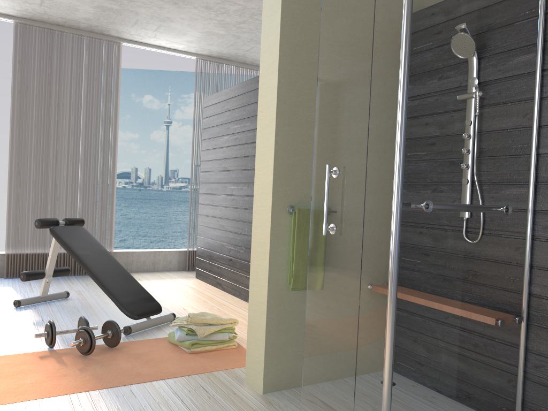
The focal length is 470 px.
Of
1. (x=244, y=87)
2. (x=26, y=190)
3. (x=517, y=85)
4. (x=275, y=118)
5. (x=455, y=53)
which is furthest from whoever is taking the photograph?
(x=26, y=190)

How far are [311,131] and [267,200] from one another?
44 cm

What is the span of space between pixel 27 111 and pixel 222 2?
246 centimetres

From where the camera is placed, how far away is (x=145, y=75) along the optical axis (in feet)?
114

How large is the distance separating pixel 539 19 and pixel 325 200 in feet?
4.10

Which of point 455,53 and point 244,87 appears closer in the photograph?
point 455,53

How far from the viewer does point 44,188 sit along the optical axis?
17.1ft

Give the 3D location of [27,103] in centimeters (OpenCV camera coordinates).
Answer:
(-265, -110, 509)

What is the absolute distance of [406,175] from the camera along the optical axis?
172 centimetres

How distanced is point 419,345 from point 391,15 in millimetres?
1239

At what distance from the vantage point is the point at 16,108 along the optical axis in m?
5.04

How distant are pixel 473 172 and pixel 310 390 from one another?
118cm

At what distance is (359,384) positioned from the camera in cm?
184

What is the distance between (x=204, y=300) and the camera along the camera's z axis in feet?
14.8

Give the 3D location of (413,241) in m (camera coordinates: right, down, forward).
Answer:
(0.52, 0.13, 1.75)

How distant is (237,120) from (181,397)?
10.0ft

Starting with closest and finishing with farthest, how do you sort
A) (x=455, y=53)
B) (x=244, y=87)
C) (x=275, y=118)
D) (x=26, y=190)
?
(x=455, y=53) → (x=275, y=118) → (x=244, y=87) → (x=26, y=190)

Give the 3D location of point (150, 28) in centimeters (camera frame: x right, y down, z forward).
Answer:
(-133, -191, 513)

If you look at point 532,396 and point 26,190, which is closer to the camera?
point 532,396

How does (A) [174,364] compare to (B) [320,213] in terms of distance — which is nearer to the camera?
(B) [320,213]

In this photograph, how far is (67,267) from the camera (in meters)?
4.25

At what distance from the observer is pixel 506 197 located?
6.65ft

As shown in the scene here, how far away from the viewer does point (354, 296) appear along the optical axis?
1887 mm
